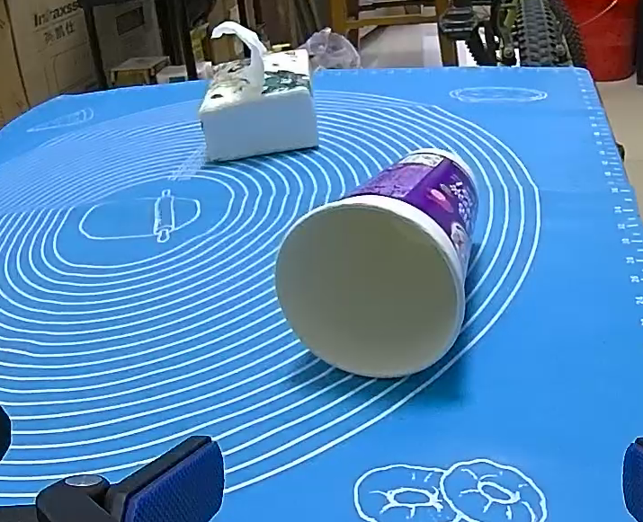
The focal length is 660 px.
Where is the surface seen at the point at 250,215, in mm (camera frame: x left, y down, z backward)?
(47, -30, -447)

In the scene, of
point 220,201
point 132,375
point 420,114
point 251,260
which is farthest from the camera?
point 420,114

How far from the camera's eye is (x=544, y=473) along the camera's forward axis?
0.23m

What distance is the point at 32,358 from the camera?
1.122 feet

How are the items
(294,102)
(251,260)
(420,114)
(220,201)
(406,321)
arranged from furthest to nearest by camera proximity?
(420,114), (294,102), (220,201), (251,260), (406,321)

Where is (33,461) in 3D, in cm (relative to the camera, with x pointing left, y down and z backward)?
(13.2, 8.7, -27.5)

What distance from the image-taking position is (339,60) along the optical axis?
1828 mm

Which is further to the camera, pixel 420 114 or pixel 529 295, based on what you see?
pixel 420 114

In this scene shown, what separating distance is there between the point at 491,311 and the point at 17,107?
3.114ft

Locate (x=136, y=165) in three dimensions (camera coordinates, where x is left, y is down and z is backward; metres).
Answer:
(0.160, -0.081, -0.561)

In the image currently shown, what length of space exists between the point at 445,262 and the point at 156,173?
346mm

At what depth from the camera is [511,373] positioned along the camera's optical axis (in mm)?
281

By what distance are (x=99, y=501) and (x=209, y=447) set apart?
1.35 inches

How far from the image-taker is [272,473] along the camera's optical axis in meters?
0.25

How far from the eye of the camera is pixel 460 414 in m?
0.27

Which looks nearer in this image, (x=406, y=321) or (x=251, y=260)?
(x=406, y=321)

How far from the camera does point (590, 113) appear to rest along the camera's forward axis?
53.6 centimetres

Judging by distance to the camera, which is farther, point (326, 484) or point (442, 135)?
point (442, 135)

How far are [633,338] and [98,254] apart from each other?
1.080 feet

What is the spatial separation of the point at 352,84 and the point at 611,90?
152.2cm

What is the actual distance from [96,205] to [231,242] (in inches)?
5.84

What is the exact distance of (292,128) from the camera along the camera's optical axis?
0.52 m

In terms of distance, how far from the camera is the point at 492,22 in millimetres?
1177
